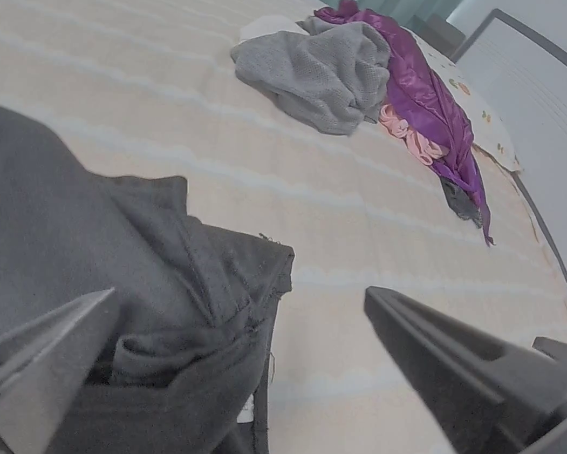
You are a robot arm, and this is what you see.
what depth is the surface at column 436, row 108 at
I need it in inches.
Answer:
16.5 inches.
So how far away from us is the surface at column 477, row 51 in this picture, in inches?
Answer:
It's roughly 38.6 inches from the lens.
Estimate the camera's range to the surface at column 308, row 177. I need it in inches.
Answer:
Looks like 10.3 inches.
